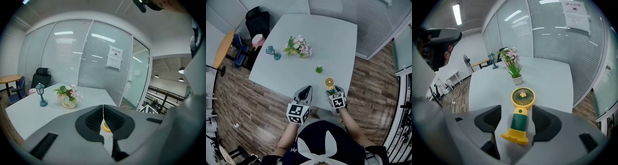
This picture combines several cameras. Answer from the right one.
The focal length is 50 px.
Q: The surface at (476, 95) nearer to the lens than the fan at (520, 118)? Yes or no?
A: no
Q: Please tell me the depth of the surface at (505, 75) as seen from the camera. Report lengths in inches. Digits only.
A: 14.4
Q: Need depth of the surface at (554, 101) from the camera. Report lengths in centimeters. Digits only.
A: 14.6
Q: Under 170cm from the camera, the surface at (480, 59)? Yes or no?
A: no
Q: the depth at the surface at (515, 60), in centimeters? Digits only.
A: 32.8
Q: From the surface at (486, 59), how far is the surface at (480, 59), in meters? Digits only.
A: 1.372
